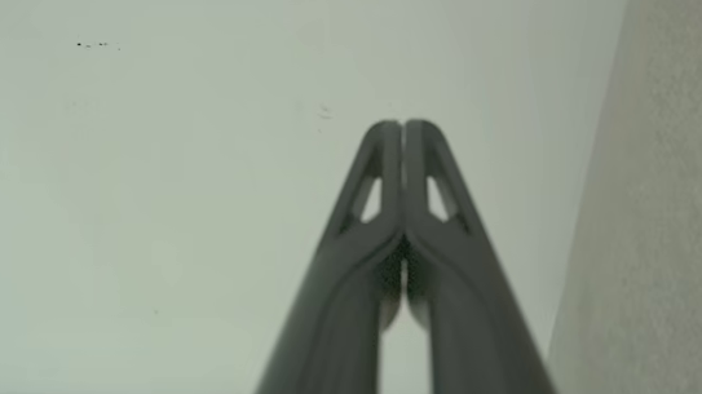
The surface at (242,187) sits 29.8 inches from the camera.
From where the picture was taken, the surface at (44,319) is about 36.3 inches away.
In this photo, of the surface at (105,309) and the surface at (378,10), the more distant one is the surface at (105,309).
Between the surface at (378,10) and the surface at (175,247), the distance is 15.6 inches.
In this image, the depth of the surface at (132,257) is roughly 33.0 inches.
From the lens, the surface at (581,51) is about 25.6 inches away.
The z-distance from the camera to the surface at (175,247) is 32.2 inches.
